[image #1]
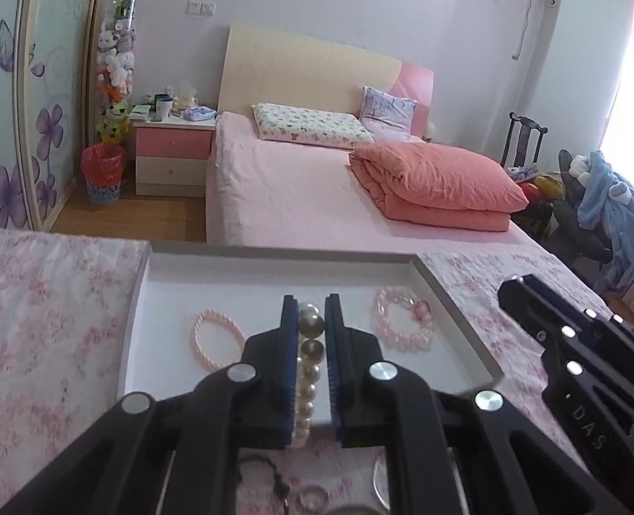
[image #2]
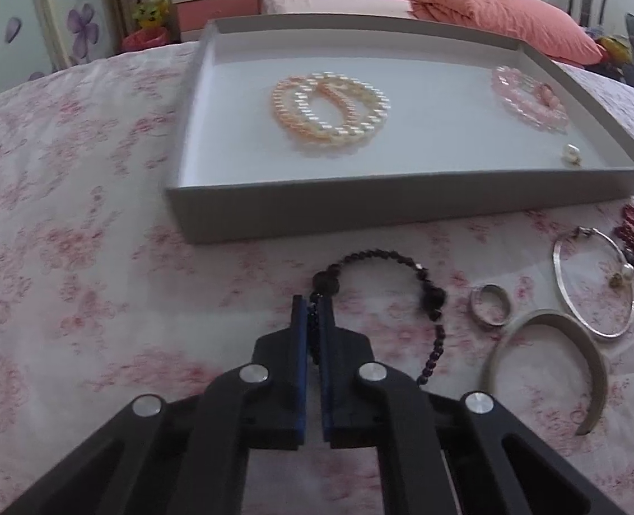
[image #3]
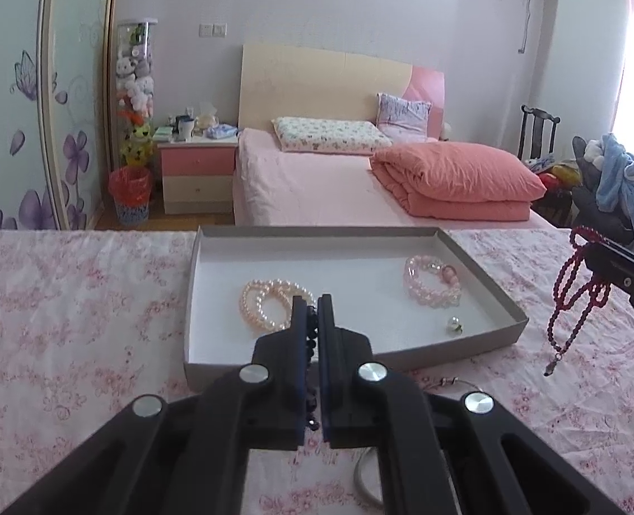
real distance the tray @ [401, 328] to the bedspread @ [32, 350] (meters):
0.361
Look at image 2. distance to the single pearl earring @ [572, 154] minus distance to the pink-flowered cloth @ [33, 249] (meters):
0.055
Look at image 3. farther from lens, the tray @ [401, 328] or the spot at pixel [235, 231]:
spot at pixel [235, 231]
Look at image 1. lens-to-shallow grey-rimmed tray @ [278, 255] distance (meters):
0.384
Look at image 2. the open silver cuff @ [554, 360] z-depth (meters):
0.122
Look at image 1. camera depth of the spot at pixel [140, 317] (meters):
0.279
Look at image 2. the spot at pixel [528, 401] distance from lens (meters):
0.113
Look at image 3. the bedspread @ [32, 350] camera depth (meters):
0.227
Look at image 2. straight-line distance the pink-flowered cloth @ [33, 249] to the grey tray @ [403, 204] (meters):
0.189
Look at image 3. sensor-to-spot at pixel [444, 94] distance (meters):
2.251
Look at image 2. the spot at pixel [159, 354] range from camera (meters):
0.119
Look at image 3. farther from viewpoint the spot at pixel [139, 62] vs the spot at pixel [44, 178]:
spot at pixel [139, 62]
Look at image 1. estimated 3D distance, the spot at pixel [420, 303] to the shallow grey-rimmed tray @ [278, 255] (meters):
0.170
